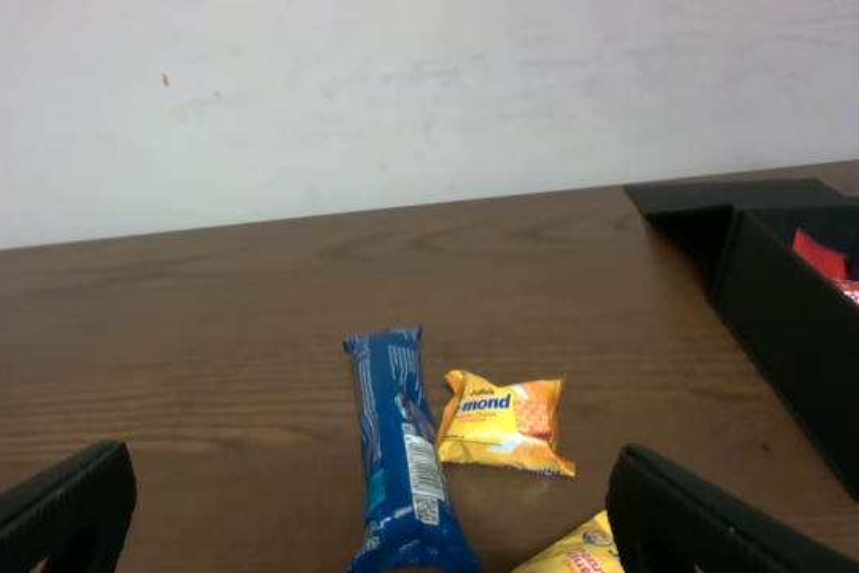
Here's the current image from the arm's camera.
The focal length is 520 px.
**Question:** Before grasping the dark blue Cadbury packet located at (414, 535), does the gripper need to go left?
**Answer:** No

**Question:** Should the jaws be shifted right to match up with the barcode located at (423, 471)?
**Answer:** Yes

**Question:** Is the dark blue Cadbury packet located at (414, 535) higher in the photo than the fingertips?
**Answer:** No

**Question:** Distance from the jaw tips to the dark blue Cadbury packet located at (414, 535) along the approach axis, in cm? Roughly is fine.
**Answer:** 8 centimetres

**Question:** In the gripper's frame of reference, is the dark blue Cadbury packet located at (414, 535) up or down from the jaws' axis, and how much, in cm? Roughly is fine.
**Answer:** Down: 12 centimetres

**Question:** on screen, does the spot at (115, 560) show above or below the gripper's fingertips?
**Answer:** Below

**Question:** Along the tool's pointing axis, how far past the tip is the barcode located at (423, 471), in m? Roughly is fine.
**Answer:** 0.11 metres

